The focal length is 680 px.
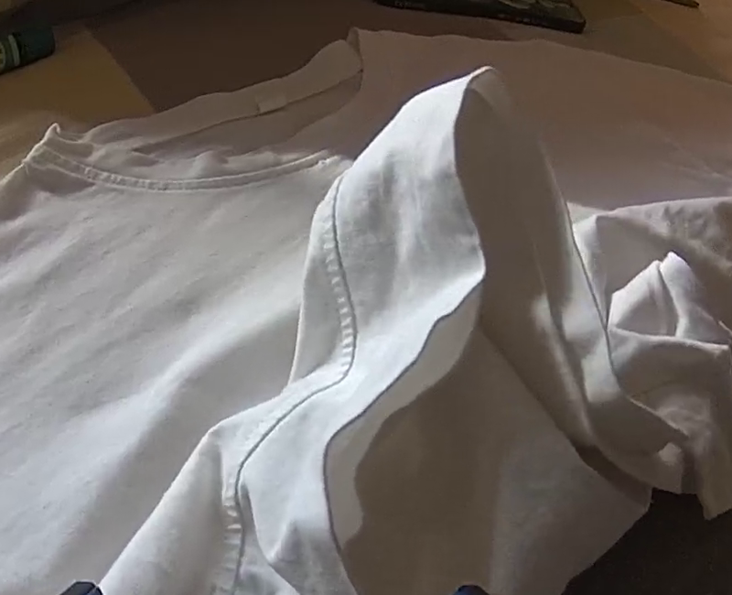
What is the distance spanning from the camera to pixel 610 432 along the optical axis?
0.612 feet

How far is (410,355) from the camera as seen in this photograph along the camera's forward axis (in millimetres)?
174

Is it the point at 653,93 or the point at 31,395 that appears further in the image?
the point at 653,93

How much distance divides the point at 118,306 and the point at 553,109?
0.26 meters

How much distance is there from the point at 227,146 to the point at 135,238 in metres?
0.07

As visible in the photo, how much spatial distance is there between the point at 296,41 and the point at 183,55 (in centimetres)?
6.8

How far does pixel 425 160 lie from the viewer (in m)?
0.19

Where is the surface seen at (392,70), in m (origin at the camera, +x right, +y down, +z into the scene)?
(0.017, -0.129, 0.372)

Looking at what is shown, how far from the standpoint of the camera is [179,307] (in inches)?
10.21

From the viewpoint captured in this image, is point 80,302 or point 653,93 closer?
point 80,302

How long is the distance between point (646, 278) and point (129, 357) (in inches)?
7.76

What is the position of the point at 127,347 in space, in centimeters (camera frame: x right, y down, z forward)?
(-8.9, 1.7, 24.5)

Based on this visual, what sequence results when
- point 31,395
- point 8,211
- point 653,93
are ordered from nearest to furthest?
point 31,395, point 8,211, point 653,93

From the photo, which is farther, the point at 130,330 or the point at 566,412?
the point at 130,330

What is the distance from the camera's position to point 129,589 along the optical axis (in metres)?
0.15

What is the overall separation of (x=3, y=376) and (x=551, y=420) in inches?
7.68

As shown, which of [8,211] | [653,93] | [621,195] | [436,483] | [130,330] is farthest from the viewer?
[653,93]

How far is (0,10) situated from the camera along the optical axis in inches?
14.54

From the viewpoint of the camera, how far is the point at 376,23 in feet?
1.40

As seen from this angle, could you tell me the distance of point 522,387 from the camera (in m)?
0.19

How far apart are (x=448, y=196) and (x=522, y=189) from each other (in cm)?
2.6

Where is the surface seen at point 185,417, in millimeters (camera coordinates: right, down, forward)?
(-62, 41, 226)

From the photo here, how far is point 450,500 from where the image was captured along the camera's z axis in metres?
0.17
